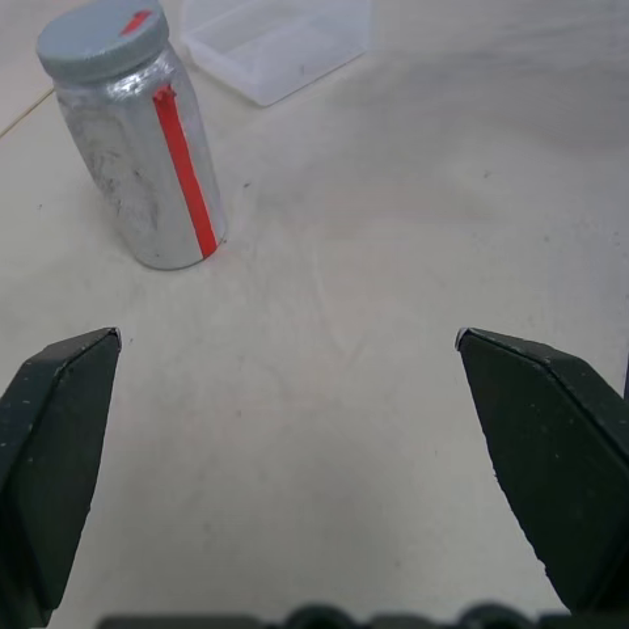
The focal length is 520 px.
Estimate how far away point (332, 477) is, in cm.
18.0
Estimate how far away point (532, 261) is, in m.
0.218
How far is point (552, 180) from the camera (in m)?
0.242
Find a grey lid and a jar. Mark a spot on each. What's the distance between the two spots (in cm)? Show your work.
Grey lid: pixel (100, 39), depth ≈ 17.6 cm
Jar: pixel (123, 85), depth ≈ 18.0 cm
Gap in the image plane ≈ 1.6 cm
Depth gap = 18.0 - 17.6 = 0.4 cm
Distance = √(gap in the image plane² + depth gap²) = √(1.6² + 0.4²) = 1.6 cm
